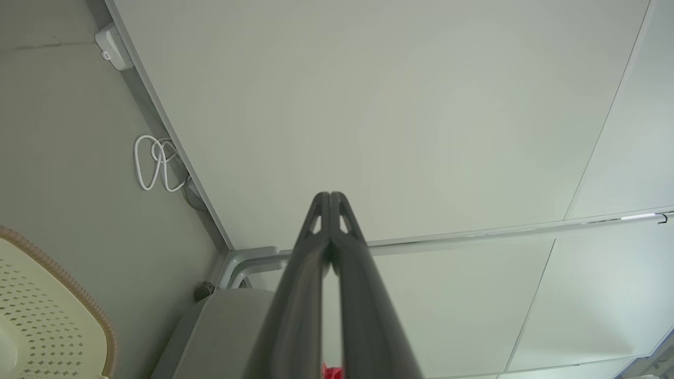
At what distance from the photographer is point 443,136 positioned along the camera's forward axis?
0.702 meters

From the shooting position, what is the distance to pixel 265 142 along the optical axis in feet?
2.357

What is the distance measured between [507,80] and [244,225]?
87.3 cm

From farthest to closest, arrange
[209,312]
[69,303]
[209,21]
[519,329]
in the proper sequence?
[519,329] → [209,312] → [209,21] → [69,303]

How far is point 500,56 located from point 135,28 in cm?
85.2

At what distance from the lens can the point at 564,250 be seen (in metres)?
0.889

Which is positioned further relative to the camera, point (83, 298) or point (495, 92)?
point (495, 92)

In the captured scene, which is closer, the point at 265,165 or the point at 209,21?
the point at 209,21

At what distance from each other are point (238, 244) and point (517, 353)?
1.467 metres

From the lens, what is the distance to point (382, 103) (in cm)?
65.8

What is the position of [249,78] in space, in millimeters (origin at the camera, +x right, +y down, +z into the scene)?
(-213, -253, 629)

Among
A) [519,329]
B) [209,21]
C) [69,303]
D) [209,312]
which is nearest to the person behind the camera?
[69,303]

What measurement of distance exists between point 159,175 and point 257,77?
402 millimetres

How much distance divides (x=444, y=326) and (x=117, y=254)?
1246mm

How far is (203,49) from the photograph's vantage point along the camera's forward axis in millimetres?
597

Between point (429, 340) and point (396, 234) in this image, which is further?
point (429, 340)

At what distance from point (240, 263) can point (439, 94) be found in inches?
34.25

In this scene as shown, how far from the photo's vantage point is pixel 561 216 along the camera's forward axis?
2.739ft

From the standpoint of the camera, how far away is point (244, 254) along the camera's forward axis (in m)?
0.953

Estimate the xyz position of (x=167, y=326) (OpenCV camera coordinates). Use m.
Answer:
(-0.459, 0.395, 0.680)

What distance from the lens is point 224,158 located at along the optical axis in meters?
0.745

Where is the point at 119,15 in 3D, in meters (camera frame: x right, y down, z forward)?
(-0.494, -0.377, 0.558)

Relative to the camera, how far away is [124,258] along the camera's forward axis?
582mm
